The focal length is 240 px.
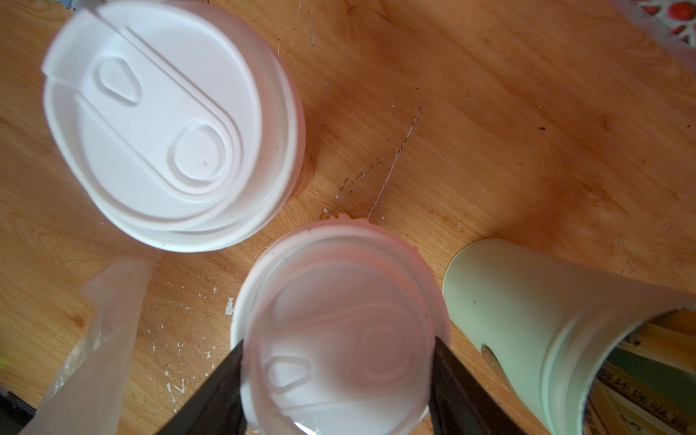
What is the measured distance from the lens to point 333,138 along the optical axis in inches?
10.27

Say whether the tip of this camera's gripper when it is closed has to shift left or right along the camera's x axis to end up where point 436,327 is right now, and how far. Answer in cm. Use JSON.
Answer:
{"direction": "right", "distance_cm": 3.6}

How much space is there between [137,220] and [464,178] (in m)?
0.272

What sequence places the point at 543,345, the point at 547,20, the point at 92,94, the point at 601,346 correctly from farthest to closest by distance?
the point at 547,20 → the point at 543,345 → the point at 601,346 → the point at 92,94

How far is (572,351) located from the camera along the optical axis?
0.124 meters

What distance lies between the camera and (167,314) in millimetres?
277

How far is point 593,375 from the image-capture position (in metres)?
0.113

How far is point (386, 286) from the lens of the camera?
87mm

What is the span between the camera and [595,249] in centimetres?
26.5

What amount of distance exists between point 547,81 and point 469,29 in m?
0.096

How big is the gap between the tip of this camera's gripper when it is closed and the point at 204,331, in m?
0.252

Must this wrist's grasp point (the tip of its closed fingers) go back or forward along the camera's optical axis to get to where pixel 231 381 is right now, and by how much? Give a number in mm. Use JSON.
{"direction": "back", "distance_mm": 23}

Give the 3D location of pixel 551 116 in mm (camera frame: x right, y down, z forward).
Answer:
(222, -94, 256)

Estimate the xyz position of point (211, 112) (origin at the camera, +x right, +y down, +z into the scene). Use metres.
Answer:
(-0.045, -0.032, 0.085)

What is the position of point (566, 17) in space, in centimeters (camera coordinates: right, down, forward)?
(23.2, -18.6, 25.0)

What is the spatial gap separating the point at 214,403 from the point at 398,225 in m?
0.226

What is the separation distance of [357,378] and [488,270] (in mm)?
177

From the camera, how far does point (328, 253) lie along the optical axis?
0.294 feet

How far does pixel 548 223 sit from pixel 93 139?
0.361 meters

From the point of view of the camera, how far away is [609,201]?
0.858 ft

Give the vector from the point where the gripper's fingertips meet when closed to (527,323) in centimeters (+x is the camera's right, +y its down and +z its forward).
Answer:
(11.6, 1.4, 5.6)

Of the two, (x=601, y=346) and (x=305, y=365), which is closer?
(x=305, y=365)

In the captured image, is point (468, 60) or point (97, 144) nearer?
point (97, 144)

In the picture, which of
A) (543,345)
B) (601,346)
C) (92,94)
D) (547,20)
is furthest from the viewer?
(547,20)

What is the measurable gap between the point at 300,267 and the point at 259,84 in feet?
0.202

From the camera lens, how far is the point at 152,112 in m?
0.084

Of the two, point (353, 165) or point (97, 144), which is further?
point (353, 165)
